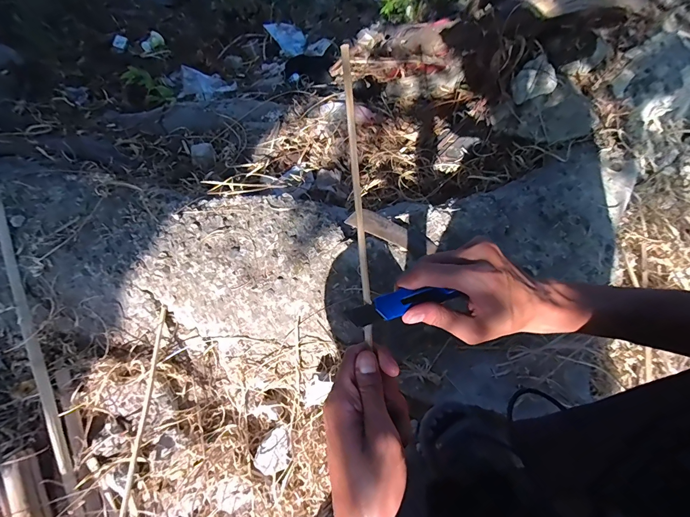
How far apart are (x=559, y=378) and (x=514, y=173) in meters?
0.562

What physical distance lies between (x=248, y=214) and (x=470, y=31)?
2.544 feet

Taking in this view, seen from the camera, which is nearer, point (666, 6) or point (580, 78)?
point (580, 78)

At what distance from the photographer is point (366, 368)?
275mm

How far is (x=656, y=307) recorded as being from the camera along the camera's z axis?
329 mm

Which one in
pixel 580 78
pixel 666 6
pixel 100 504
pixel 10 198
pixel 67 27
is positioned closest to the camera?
pixel 100 504

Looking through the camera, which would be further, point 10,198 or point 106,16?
point 106,16

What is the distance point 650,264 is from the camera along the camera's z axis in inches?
31.96

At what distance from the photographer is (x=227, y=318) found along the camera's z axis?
0.710 meters

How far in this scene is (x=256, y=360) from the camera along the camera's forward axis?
0.709 m

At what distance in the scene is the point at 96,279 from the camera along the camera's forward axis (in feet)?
2.323

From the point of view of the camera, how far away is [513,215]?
79.6cm

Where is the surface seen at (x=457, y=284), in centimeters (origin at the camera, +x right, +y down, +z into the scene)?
(9.3, 2.1, 28.0)

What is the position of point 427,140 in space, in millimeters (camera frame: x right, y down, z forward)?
(264, -377, 1088)

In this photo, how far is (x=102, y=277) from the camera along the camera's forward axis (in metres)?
0.710

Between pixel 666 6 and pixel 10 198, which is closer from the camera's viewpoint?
pixel 10 198

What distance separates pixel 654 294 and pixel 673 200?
847mm

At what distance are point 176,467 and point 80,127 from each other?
1140 mm

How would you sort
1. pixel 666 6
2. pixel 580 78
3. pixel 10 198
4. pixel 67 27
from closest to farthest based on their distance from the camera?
pixel 10 198 → pixel 580 78 → pixel 666 6 → pixel 67 27

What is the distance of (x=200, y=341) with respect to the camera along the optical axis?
0.746 m

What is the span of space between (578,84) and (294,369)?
1.100m

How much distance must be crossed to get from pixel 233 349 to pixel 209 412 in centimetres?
13.1

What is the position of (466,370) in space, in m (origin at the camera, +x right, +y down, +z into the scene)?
(0.251, 0.233, 0.701)
